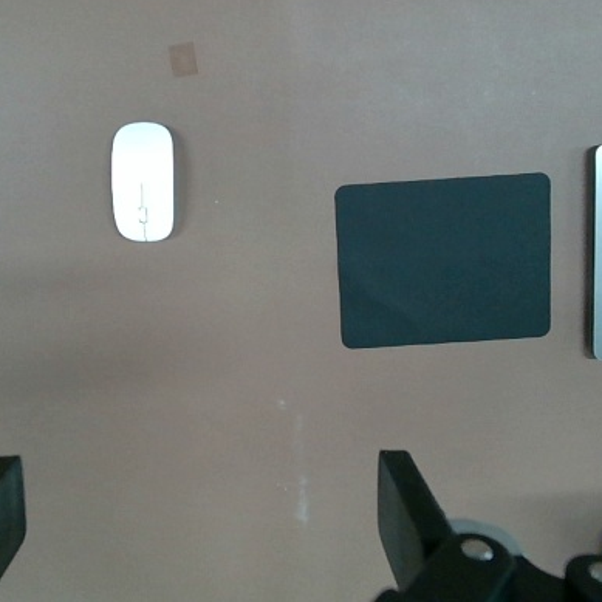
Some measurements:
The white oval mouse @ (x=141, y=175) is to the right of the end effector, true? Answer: No
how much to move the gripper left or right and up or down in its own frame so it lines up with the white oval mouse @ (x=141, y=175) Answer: 3.3in to the left / 3.3in up
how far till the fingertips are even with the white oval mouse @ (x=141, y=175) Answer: 16.2in
